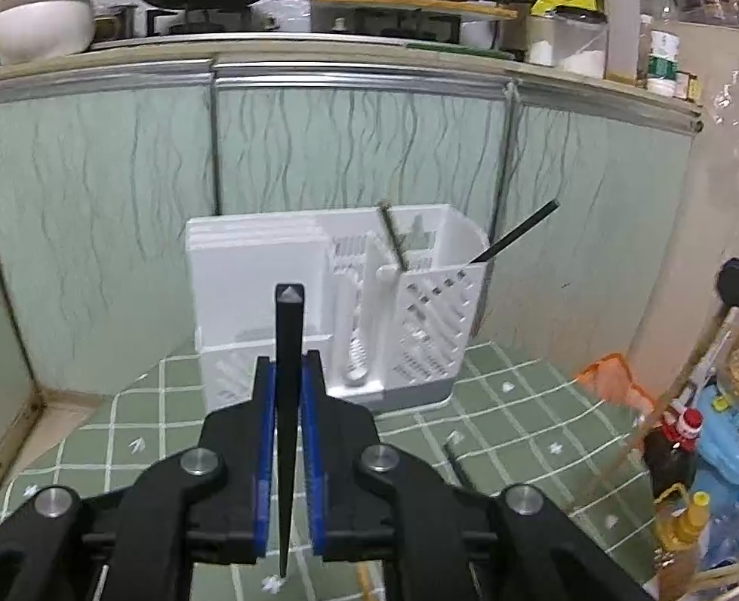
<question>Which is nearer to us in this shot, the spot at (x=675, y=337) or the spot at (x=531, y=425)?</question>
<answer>spot at (x=531, y=425)</answer>
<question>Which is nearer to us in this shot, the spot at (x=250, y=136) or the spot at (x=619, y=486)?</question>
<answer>spot at (x=619, y=486)</answer>
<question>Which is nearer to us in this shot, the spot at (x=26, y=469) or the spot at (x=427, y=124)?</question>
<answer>spot at (x=26, y=469)</answer>
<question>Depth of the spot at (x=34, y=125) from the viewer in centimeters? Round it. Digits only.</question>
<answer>56</answer>
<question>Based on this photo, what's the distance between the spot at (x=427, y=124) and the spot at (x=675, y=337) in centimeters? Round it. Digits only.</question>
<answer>68</answer>
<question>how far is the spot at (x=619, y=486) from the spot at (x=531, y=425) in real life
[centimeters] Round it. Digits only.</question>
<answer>12</answer>
